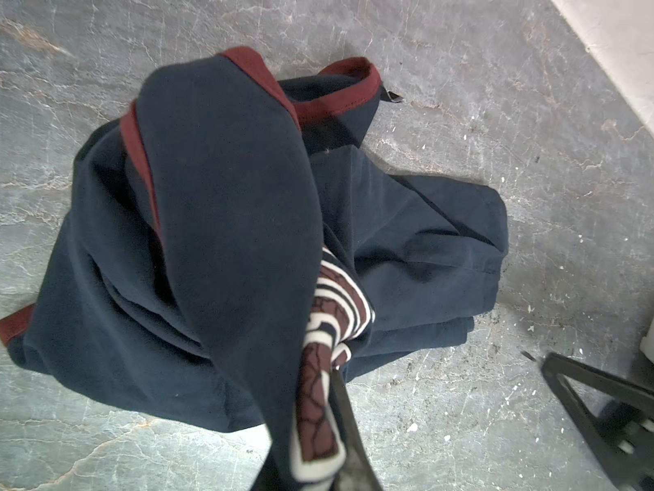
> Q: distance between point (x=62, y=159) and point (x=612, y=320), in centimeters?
Close to 67.7 cm.
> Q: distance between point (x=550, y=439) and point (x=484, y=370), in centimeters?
Close to 15.9 cm.
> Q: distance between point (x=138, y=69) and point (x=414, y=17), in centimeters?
Close to 26.7 cm.
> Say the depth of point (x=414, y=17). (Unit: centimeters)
28.2 cm, roughly.
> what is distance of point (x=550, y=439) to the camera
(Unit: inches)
15.3 in or so.
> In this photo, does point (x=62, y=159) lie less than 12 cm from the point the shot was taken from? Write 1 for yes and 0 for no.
0
